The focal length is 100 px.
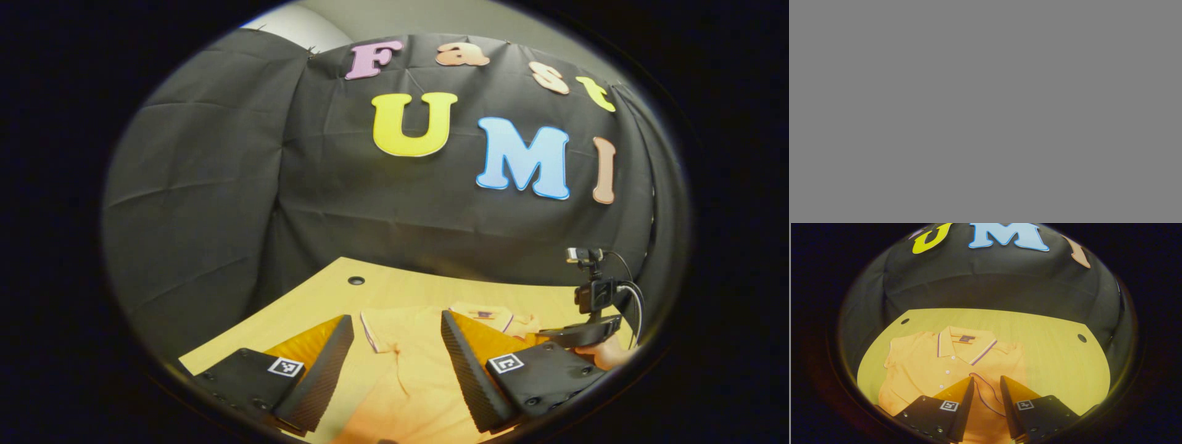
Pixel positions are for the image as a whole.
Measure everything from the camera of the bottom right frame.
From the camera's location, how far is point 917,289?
41.3 cm

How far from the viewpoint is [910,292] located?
0.431m

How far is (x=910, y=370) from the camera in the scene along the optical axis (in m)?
0.177

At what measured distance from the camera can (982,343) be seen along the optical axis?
0.250m

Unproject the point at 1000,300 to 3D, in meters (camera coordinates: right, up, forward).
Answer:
(0.063, 0.176, 0.401)

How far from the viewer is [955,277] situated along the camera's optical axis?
0.362 meters

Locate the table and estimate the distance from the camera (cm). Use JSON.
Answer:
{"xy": [1051, 352], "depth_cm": 22.7}

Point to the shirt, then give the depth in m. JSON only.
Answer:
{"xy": [928, 370], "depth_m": 0.189}

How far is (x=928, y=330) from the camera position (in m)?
0.315

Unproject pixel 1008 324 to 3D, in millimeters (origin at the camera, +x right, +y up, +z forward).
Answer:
(76, 47, 332)

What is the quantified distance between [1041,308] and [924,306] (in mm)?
651

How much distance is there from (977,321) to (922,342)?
0.206m

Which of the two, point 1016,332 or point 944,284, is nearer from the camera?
point 1016,332

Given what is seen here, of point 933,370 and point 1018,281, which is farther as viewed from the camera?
point 1018,281

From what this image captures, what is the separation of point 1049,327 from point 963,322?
1.070 feet

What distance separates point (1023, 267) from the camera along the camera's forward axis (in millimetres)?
279

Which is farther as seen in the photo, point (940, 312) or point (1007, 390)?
point (940, 312)

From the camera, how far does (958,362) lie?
210 mm

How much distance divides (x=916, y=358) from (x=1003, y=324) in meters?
0.299
